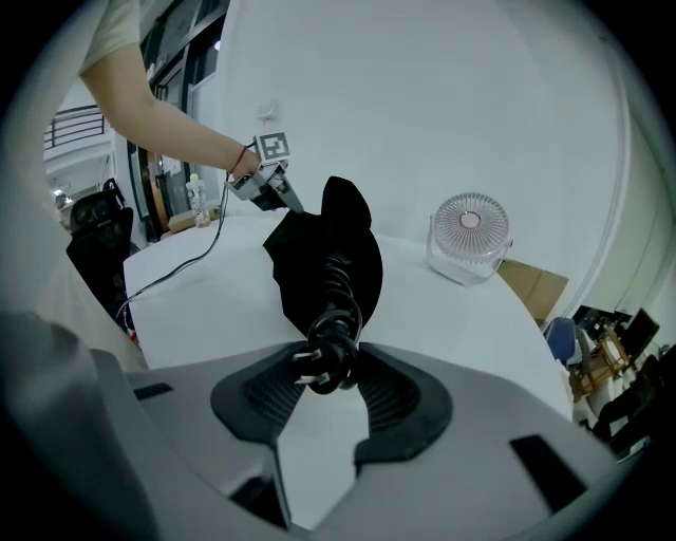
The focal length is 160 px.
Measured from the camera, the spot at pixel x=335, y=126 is 47.7 centimetres away.
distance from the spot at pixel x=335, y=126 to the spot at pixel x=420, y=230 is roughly 52.0 centimetres
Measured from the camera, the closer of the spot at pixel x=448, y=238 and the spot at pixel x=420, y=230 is the spot at pixel x=448, y=238.
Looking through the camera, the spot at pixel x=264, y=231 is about 52.6 centimetres away.
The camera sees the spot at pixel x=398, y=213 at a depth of 57.8 centimetres.
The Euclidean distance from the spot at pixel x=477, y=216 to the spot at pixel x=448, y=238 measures 7.3 centimetres.
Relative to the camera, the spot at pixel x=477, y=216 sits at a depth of 23.2 centimetres.
